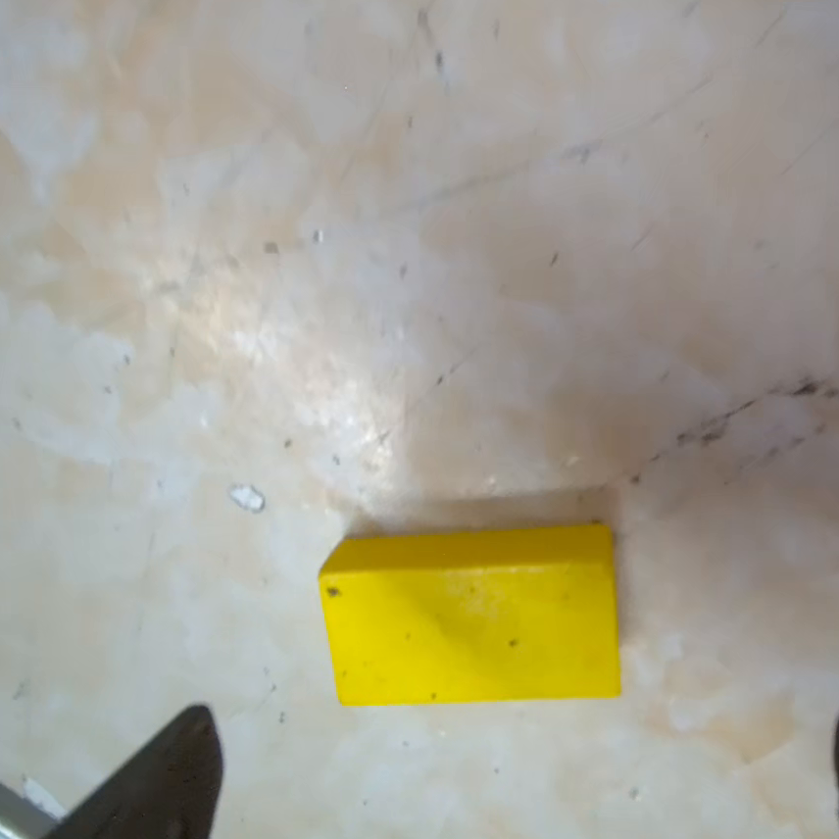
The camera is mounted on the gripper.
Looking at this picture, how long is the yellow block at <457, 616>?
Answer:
0.060 meters
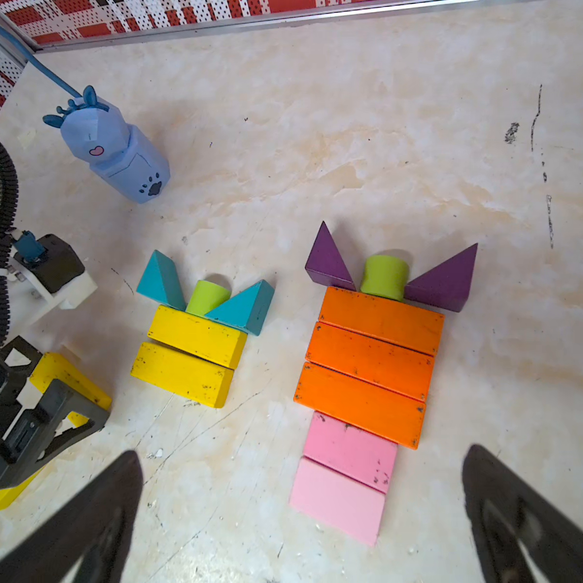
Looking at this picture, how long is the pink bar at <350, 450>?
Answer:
0.059 meters
